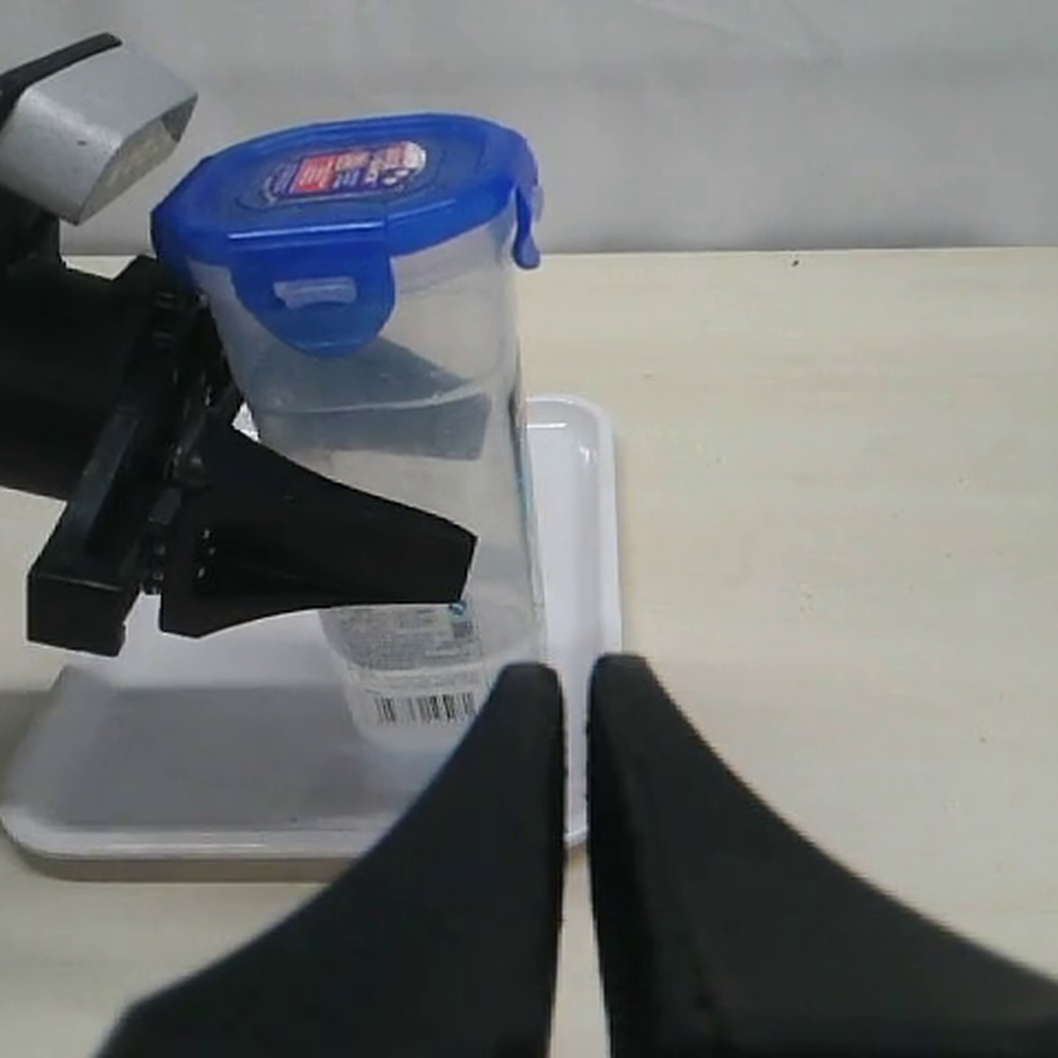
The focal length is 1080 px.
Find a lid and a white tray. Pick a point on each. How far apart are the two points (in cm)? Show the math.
Lid: pixel (305, 210), depth ≈ 23.2 cm
White tray: pixel (184, 750), depth ≈ 36.7 cm
Difference in the image plane ≈ 16.3 cm
Depth difference = 36.7 − 23.2 = 13.5 cm
Total distance = √(difference in the image plane² + depth difference²) = √(16.3² + 13.5²) = 21.2 cm
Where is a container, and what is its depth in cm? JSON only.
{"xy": [349, 247], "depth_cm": 22.5}
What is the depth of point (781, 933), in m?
0.063
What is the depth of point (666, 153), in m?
0.646
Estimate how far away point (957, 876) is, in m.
0.317
